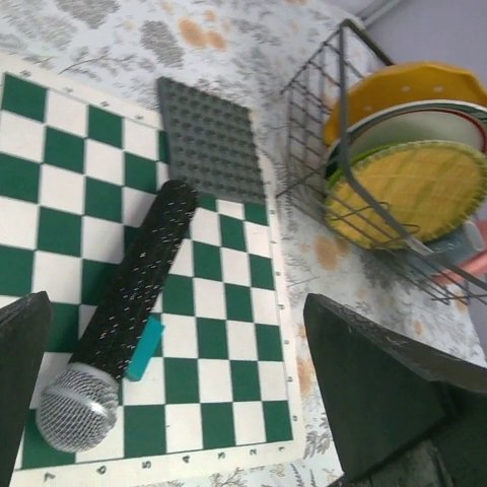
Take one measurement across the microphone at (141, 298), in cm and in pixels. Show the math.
Actual span ≈ 22.2 cm
Edge pixels: (55, 448), (197, 202)
Apparent span = √((197 − 55)² + (448 − 202)²) = 284 px
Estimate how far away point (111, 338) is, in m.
0.30
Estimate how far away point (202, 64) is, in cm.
51.7
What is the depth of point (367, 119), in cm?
46.9
